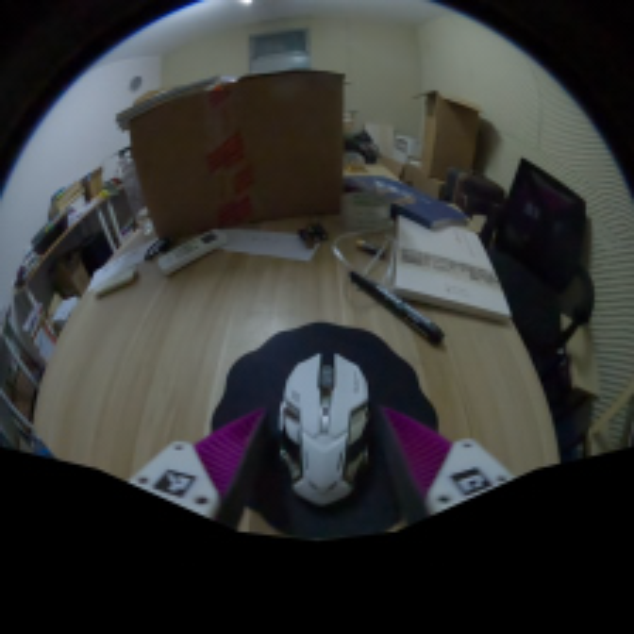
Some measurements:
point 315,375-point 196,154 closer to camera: point 315,375
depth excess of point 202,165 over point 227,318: 6.6 centimetres
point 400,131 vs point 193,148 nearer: point 193,148
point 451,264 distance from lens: 33.0 centimetres
